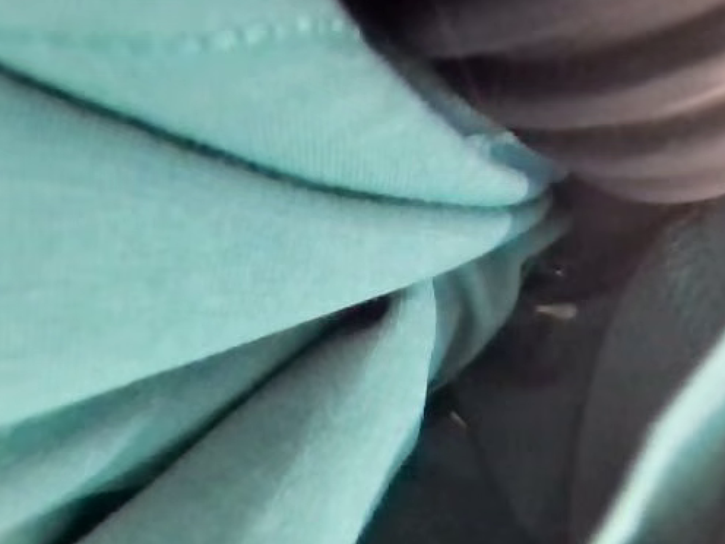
Prompt: So is the spot at (51, 155) further from the camera than 20 millimeters, would you say? Return JSON.
Response: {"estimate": true}

Prompt: Is the separation between the spot at (209, 16) and the camera under 20 millimeters? Return JSON.
Response: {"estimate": false}

Prompt: Along the viewing direction, how far away is the spot at (27, 274) in millimetres? Return JSON.
Response: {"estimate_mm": 38}

Prompt: How far is the spot at (51, 155) located from the spot at (18, 342) in millimetres? Return JSON.
Response: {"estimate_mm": 16}

Prompt: How far are the spot at (27, 274) and the spot at (208, 265) from each other in millimetres? Return JSON.
Response: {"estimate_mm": 15}

Prompt: Give me the depth of the spot at (395, 12). Measure in millimetres. Return JSON.
Response: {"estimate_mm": 50}

Prompt: Camera distance of the spot at (180, 21) in millimetres? Return JSON.
Response: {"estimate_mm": 35}

Prompt: How far away from the viewer does the spot at (208, 265) sit in millimetres? Return JSON.
Response: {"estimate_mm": 46}

